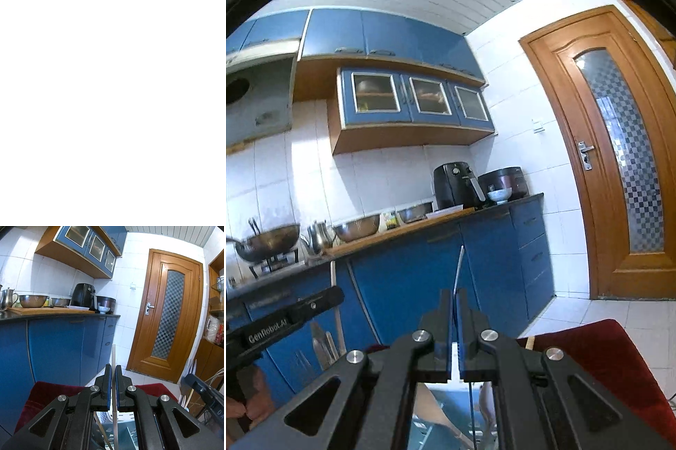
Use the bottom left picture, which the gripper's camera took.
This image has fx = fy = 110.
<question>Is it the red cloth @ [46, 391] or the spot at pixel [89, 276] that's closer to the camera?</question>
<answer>red cloth @ [46, 391]</answer>
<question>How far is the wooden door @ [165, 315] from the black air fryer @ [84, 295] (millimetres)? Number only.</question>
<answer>1050</answer>
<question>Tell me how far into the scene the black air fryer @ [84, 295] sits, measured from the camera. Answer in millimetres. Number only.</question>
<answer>995</answer>
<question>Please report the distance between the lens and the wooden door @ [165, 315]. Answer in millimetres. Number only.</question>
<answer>1285</answer>
